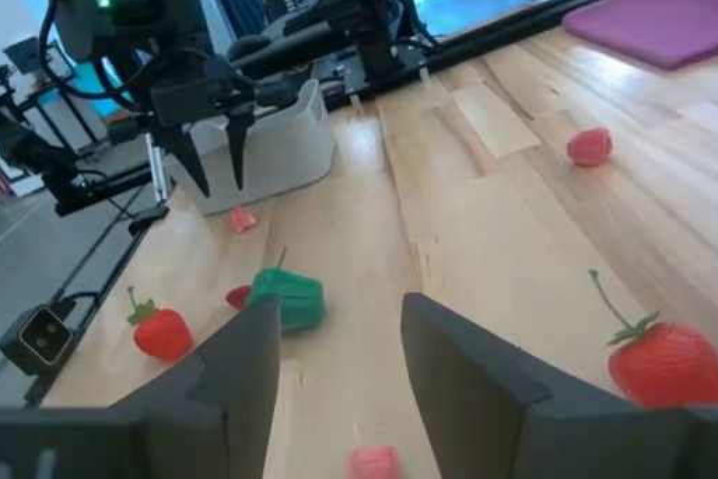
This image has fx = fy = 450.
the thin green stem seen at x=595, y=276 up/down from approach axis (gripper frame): Down: 6.4 cm
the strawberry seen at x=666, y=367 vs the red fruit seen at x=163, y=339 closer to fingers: The strawberry
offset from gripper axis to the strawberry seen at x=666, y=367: Right: 13.3 cm and down: 5.8 cm
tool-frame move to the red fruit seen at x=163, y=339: Left: 12.2 cm, down: 14.8 cm and forward: 20.4 cm
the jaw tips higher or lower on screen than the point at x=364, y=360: Higher
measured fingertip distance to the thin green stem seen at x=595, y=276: 22.7 cm
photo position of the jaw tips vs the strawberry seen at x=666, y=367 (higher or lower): Higher
